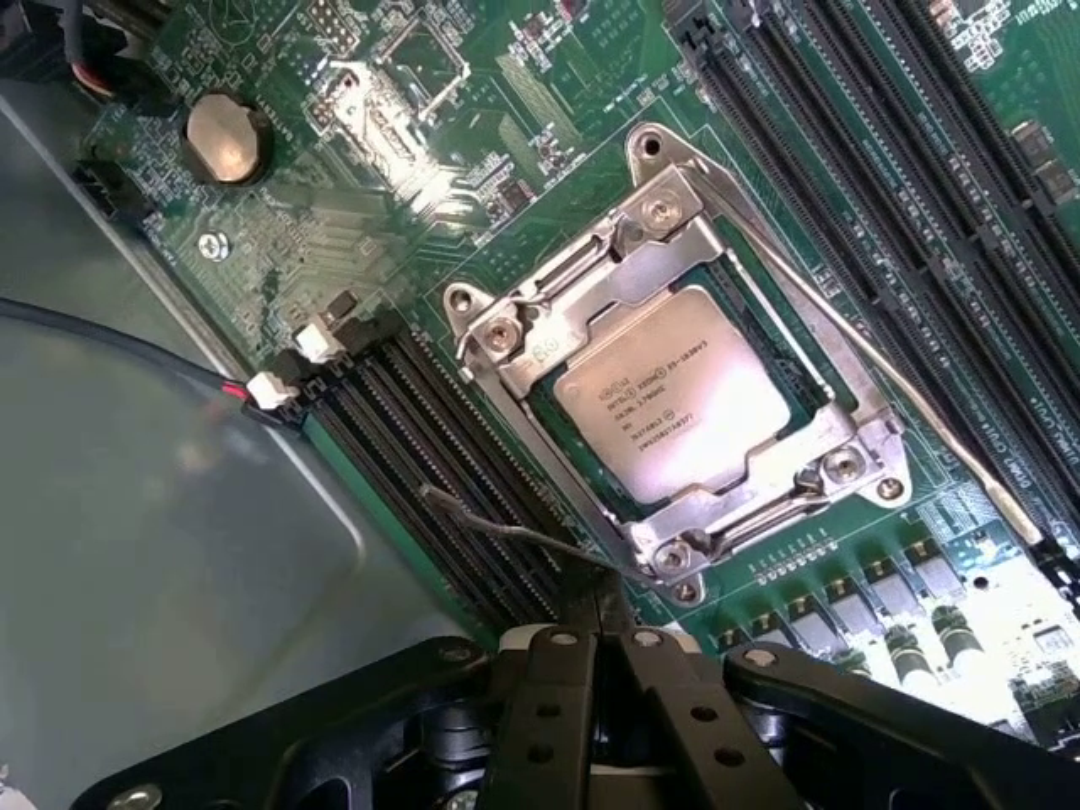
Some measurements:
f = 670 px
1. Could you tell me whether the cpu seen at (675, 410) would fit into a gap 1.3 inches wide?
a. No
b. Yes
a
